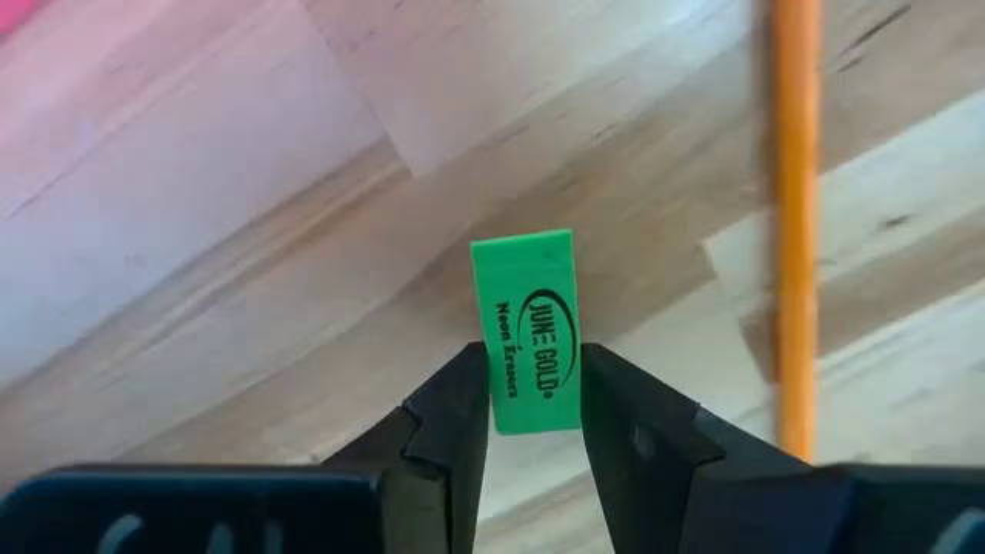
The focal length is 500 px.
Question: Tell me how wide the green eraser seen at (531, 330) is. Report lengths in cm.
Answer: 2 cm

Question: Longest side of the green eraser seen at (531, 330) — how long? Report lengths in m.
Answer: 0.04 m

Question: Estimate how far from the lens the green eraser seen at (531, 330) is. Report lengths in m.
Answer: 0.10 m

